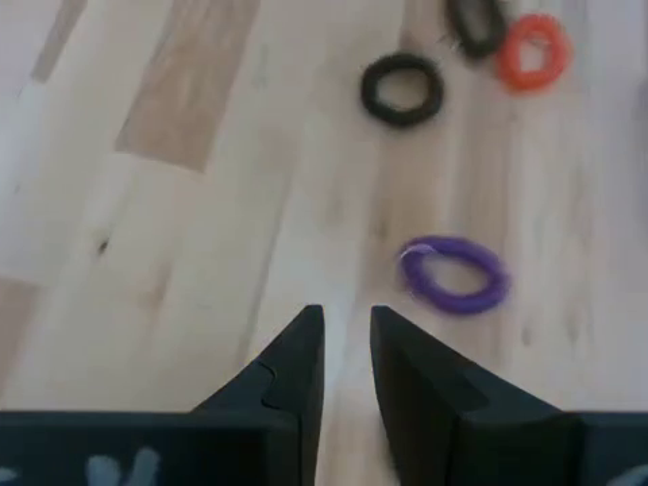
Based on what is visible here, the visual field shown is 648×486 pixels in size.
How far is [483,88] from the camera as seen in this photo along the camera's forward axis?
0.273m

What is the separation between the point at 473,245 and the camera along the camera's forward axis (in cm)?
23.0

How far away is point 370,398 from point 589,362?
4.69 inches

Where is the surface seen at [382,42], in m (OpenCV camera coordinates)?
(0.035, -0.121, 0.267)

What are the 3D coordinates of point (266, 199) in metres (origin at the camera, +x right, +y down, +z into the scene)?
(-0.029, -0.022, 0.221)

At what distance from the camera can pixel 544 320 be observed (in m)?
0.232

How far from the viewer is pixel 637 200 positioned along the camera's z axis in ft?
0.884

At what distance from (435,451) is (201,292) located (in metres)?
0.152

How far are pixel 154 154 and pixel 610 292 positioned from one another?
25.4 cm

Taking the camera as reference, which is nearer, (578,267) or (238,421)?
(238,421)

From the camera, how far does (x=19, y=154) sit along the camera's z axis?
0.202m

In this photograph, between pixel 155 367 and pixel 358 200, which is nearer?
pixel 155 367

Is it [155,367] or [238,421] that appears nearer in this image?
[238,421]

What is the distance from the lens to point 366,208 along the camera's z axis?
23.1 centimetres

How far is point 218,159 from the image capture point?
0.729 feet

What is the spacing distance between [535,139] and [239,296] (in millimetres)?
198

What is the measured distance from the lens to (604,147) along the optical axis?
0.277 metres

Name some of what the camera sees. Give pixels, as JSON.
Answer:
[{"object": "orange-red ring", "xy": [533, 51]}, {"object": "black ring", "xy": [401, 91]}]
